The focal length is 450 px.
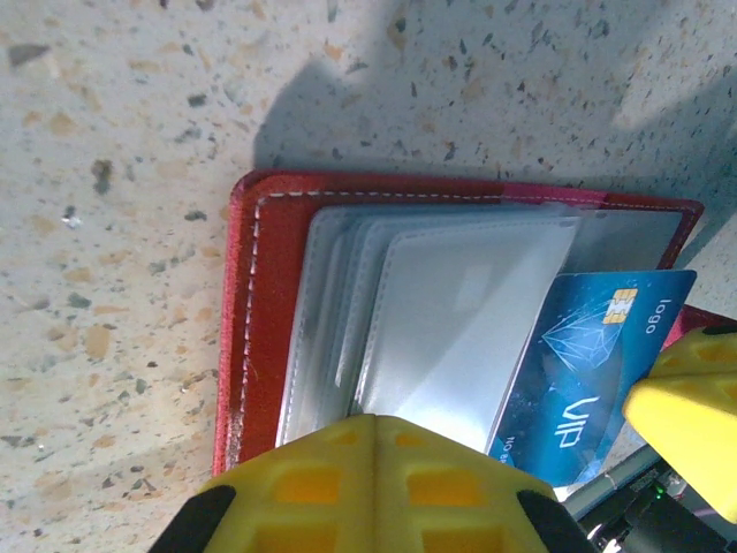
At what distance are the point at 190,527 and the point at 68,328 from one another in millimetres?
32

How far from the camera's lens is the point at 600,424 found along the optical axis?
0.473ft

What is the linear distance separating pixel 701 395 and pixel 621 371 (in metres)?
0.022

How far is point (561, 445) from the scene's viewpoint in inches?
5.50

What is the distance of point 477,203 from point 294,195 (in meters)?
0.040

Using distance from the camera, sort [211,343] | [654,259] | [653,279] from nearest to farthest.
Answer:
[211,343] < [653,279] < [654,259]

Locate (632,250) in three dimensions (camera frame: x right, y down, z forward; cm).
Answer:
(8.1, -0.8, 13.6)

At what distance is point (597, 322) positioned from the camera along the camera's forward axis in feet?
0.394

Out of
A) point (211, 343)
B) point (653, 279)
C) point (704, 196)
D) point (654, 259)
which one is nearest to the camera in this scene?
point (211, 343)

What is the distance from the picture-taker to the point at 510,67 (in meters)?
0.085

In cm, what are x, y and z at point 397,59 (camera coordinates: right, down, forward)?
(0.5, -3.4, 7.1)

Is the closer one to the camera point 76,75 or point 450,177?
point 76,75

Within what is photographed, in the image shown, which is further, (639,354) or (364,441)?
(639,354)

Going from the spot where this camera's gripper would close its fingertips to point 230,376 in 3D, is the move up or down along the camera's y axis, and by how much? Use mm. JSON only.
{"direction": "up", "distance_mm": 17}

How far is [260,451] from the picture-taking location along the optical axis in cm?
8.6

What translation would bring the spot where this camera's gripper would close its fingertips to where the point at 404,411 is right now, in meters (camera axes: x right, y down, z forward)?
(0.007, -0.005, 0.004)

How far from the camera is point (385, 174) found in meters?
0.080

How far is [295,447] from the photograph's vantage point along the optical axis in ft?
0.245

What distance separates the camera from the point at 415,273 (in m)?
0.080

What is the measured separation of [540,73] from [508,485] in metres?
0.077

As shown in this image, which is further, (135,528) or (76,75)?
(135,528)

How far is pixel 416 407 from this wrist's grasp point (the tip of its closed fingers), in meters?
0.012

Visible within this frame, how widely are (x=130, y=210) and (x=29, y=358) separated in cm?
2.5

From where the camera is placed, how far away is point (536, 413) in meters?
0.128

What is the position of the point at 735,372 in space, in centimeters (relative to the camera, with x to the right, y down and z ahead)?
(11.1, 2.9, 13.5)

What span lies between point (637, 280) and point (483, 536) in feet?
0.293

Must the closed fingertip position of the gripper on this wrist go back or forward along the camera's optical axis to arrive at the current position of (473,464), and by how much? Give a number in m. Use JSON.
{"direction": "back", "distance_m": 0.024}
